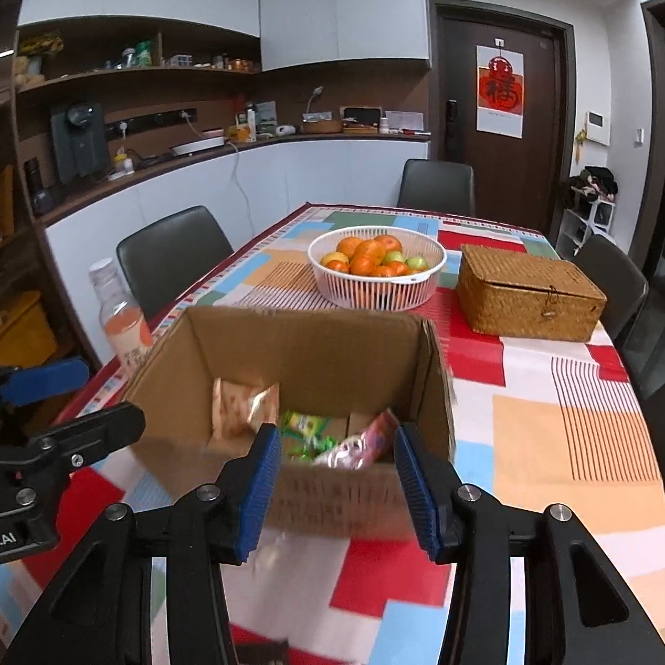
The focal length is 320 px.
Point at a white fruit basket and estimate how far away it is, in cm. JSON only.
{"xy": [389, 294], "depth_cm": 51.0}
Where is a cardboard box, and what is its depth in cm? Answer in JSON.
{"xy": [337, 362], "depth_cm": 31.0}
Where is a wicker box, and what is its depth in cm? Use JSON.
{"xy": [509, 294], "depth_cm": 43.8}
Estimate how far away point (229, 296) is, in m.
0.61
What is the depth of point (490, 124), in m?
1.66
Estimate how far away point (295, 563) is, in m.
0.24
